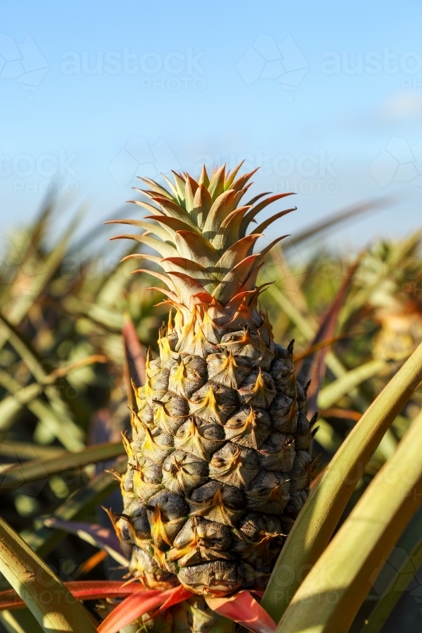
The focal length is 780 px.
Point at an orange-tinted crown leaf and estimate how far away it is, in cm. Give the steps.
Location: (273, 219)
Endpoints: (254, 231), (296, 206)
Size in pixels = √((296 − 254)² + (231 − 206)²) = 49 px
True size ≈ 3.1 cm
Distance from the camera = focal length × true size ÷ size in pixels = 780 × 3.1 ÷ 49 = 49.3 cm
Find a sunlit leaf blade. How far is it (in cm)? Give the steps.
Location: (92, 536)
Endpoints: (44, 519), (128, 561)
Size in pixels = √((128 − 44)² + (561 − 519)²) = 94 px
True size ≈ 6.6 cm
Distance from the camera = focal length × true size ÷ size in pixels = 780 × 6.6 ÷ 94 = 54.8 cm
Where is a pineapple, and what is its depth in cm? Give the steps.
Location: (211, 406)
Endpoints: (207, 627), (214, 171)
Size in pixels = √((214 − 207)² + (627 − 171)²) = 456 px
True size ≈ 26.8 cm
Distance from the camera = focal length × true size ÷ size in pixels = 780 × 26.8 ÷ 456 = 45.8 cm
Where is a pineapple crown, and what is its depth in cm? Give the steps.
Location: (204, 240)
Endpoints: (181, 174), (231, 318)
Size in pixels = √((231 − 181)² + (318 − 174)²) = 152 px
True size ≈ 9.3 cm
Distance from the camera = focal length × true size ÷ size in pixels = 780 × 9.3 ÷ 152 = 47.7 cm
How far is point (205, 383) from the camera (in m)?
0.458
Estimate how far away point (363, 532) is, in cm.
35.9
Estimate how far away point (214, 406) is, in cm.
44.6
